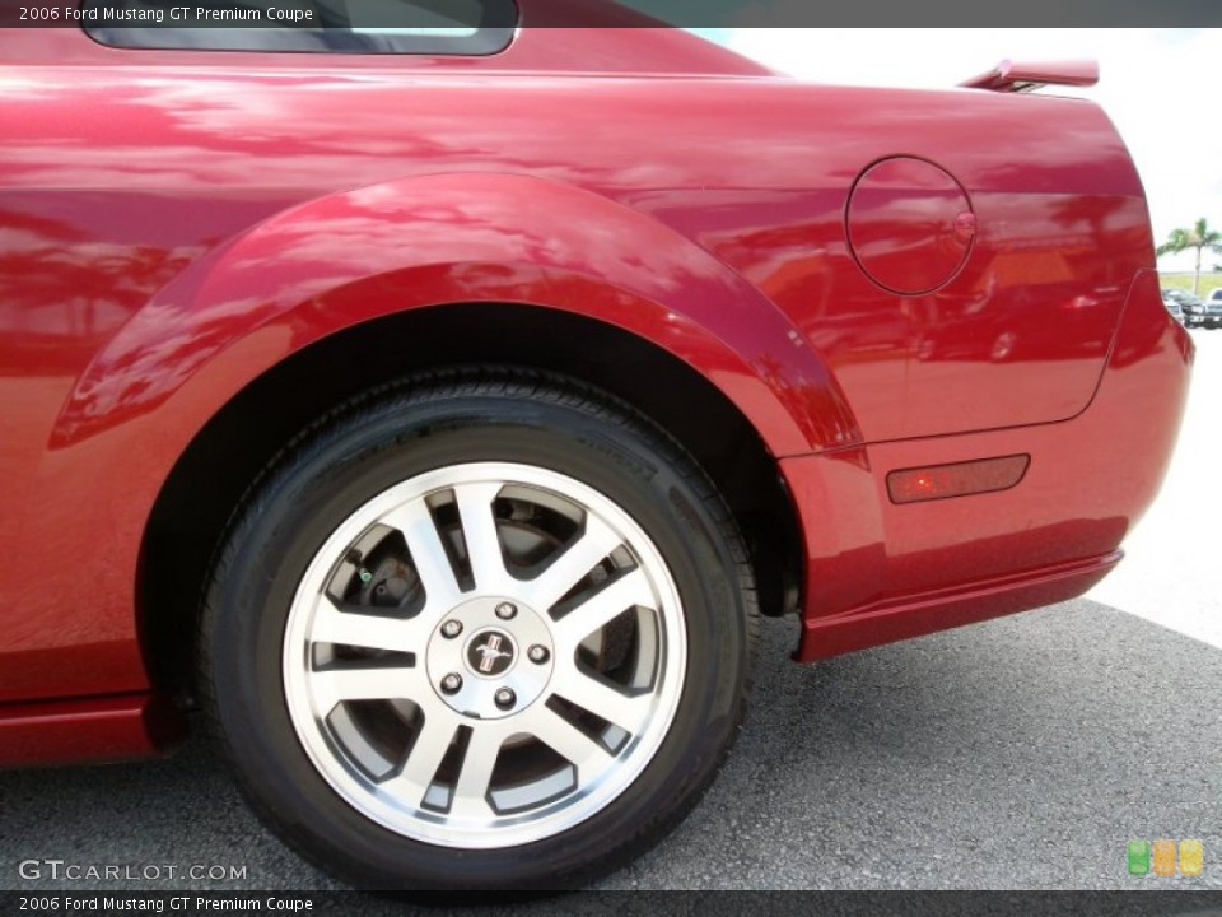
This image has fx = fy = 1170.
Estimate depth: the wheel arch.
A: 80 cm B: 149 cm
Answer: B: 149 cm
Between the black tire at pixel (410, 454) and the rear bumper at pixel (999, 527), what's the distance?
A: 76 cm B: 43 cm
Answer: A: 76 cm
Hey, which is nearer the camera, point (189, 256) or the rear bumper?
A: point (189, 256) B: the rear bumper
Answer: A: point (189, 256)
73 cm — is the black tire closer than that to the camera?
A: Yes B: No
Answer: B: No
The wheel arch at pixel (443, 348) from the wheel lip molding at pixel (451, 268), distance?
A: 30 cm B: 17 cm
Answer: B: 17 cm
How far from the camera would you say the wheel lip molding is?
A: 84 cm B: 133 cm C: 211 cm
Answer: B: 133 cm
